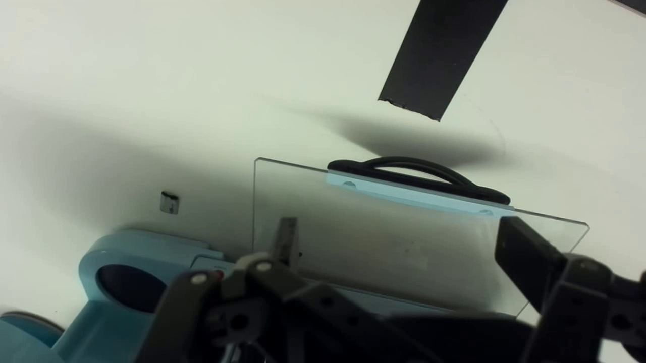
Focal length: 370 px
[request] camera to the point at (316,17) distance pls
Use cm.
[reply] 24.9
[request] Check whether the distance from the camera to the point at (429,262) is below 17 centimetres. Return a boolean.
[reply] False
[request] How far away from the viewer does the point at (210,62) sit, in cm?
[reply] 28.0
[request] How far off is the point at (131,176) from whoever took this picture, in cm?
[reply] 36.0
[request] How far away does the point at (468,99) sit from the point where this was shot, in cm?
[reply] 26.8
